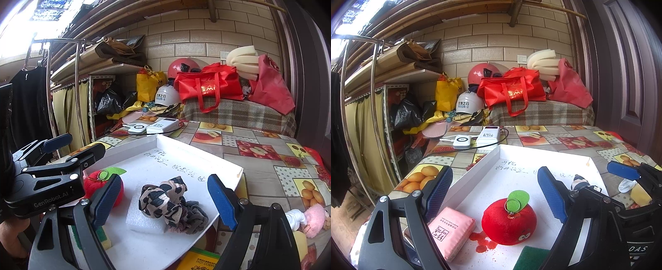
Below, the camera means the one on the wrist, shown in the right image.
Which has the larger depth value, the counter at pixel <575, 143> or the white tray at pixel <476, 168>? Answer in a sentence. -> Looking at the counter at pixel <575, 143> and the white tray at pixel <476, 168>, the one further back is the counter.
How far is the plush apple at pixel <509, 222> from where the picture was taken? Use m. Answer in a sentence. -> The camera sees the plush apple at pixel <509, 222> at a depth of 0.116 metres.
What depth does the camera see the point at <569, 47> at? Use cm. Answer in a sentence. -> From where the picture was taken, the point at <569, 47> is about 85.9 centimetres away.
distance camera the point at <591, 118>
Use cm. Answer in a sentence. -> From where the picture was taken, the point at <591, 118> is about 69.2 centimetres away.
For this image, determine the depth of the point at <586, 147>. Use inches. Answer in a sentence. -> Relative to the camera, the point at <586, 147> sits at a depth of 15.1 inches.
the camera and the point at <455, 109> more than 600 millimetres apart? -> Yep.
